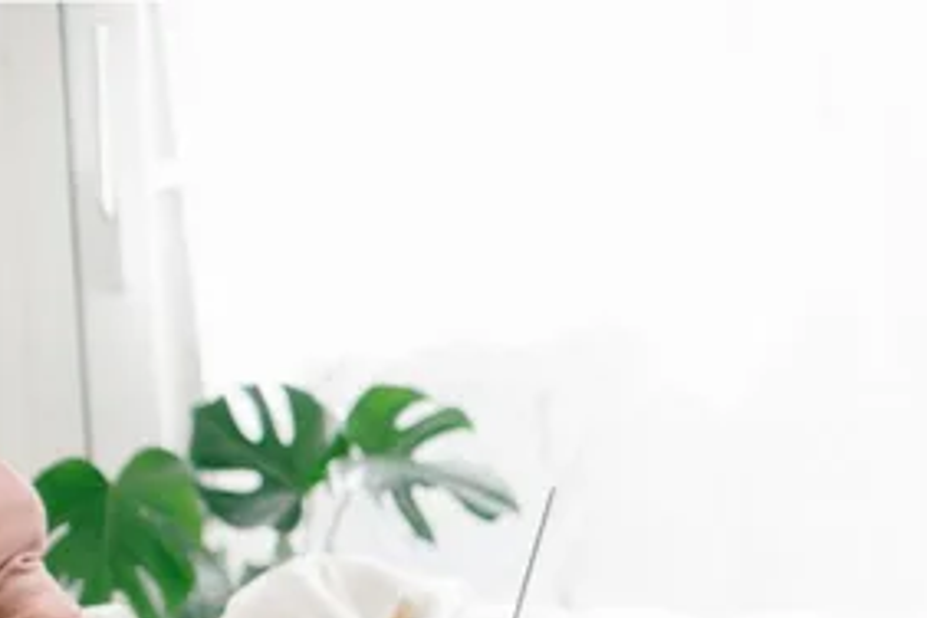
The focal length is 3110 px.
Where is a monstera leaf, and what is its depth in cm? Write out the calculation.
Pixel: (126, 534)
Edge pixels: (64, 461), (185, 596)
Size in pixels = sqrt((185 - 64)**2 + (596 - 461)**2) = 181 px
Real size ~ 21.4 cm
Distance from the camera = focal length * real size / size in pixels = 3110 * 21.4 / 181 = 367.7 cm
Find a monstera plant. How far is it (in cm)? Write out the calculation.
Pixel: (251, 494)
Edge pixels: (47, 557), (471, 425)
Size in pixels = sqrt((471 - 47)**2 + (557 - 425)**2) = 444 px
Real size ~ 56.0 cm
Distance from the camera = focal length * real size / size in pixels = 3110 * 56.0 / 444 = 392.3 cm
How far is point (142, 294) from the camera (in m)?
4.407
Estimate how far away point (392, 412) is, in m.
3.939
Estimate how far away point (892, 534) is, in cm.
451.9
